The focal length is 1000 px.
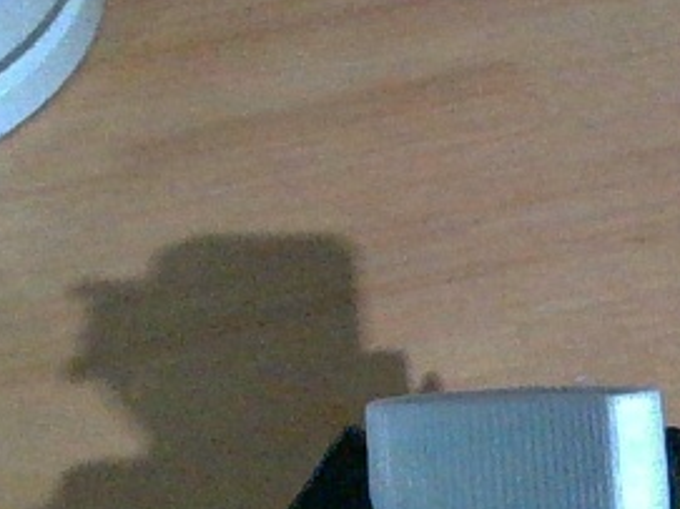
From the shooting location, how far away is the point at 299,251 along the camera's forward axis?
0.234 meters

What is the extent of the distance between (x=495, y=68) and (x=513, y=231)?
0.178 ft

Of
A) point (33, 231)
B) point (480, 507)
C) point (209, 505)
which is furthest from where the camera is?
point (33, 231)

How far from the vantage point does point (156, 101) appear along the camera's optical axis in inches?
10.62

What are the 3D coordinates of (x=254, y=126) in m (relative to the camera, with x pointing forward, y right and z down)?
(0.260, -0.021, -0.033)

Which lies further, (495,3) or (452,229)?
(495,3)

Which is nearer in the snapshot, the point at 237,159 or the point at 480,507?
the point at 480,507

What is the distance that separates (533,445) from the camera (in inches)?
3.16

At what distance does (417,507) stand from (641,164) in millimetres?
173

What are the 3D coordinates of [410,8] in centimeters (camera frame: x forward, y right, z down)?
(28.0, 2.0, -6.9)

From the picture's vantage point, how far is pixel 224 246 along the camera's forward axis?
0.238 meters

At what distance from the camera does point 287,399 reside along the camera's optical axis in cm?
21.2

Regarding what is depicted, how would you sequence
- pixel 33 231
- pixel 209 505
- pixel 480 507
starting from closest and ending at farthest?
pixel 480 507
pixel 209 505
pixel 33 231

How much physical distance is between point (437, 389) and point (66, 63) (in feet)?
0.463

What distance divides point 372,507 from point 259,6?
0.225 m

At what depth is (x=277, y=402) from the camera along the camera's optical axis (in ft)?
0.697

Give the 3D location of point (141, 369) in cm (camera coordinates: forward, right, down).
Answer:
(22.1, -4.2, 2.5)

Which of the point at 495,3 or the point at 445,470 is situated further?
the point at 495,3

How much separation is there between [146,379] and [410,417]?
145 millimetres

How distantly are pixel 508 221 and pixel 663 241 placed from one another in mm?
36

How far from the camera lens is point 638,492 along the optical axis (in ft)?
0.262

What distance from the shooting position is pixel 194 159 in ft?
0.839

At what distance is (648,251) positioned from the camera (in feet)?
0.723
